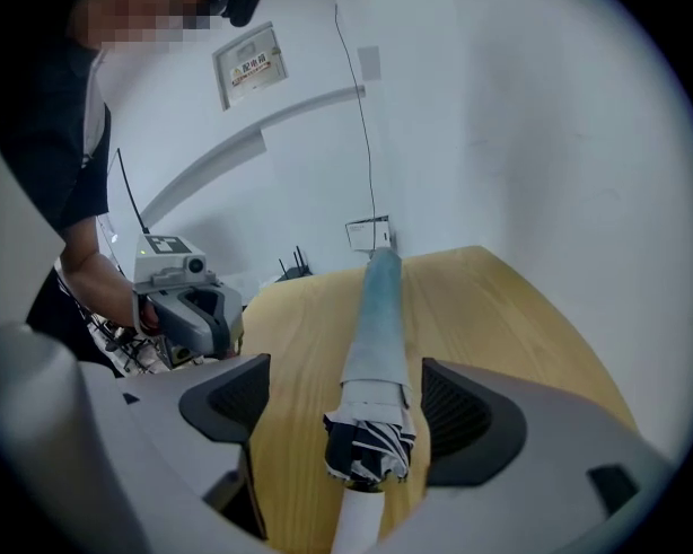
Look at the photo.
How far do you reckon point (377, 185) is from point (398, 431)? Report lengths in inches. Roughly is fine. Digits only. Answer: 44
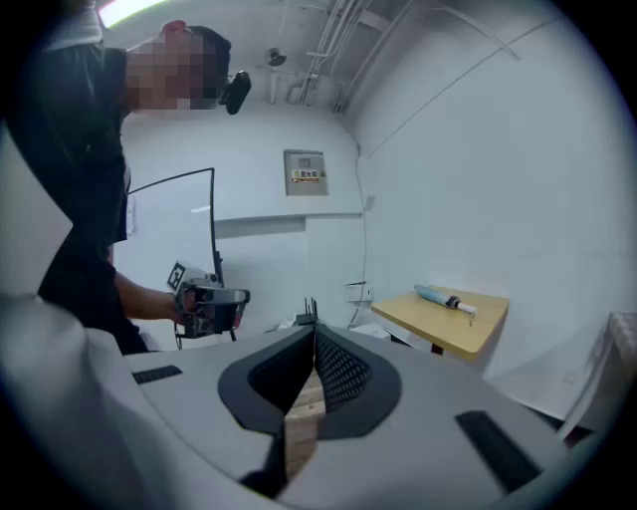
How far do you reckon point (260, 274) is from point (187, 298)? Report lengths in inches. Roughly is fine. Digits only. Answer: 52
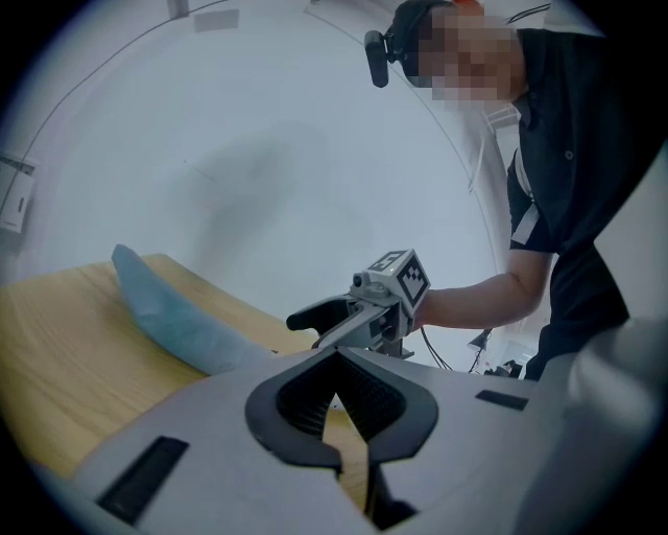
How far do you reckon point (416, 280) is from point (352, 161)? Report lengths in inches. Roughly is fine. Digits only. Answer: 21
